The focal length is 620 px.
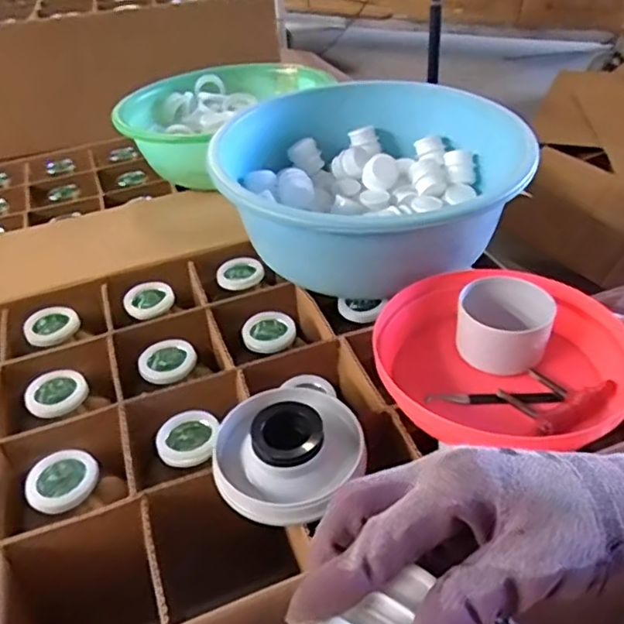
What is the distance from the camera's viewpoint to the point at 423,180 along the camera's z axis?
78.4cm

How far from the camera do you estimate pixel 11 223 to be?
96.4 centimetres

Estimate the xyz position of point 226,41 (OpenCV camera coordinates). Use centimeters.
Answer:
(-18.5, -58.5, 133.4)

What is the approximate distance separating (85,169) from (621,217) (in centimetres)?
110.4

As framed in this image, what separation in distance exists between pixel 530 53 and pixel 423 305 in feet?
7.83

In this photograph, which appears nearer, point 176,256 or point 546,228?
point 176,256

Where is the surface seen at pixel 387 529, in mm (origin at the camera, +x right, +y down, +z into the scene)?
(29, 82, 233)

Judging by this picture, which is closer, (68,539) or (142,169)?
(68,539)

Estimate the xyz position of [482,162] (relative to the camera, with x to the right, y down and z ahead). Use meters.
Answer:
(0.220, -0.192, 0.794)

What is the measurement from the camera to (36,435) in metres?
0.58

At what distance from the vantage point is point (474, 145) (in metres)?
0.81

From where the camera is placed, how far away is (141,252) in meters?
0.80

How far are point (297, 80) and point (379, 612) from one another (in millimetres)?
1037

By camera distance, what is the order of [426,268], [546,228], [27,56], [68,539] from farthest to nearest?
[546,228], [27,56], [426,268], [68,539]

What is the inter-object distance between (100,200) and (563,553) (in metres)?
0.92

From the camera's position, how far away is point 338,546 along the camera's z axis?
0.838 feet

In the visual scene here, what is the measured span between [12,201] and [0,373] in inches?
19.62

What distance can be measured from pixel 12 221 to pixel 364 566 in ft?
3.01

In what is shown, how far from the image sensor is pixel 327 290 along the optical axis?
2.283 feet

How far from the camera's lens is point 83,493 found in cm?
53.1

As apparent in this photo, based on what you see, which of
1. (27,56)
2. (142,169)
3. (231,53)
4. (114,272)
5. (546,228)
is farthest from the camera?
(546,228)

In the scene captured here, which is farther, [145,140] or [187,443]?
[145,140]

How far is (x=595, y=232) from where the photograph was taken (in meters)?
1.40
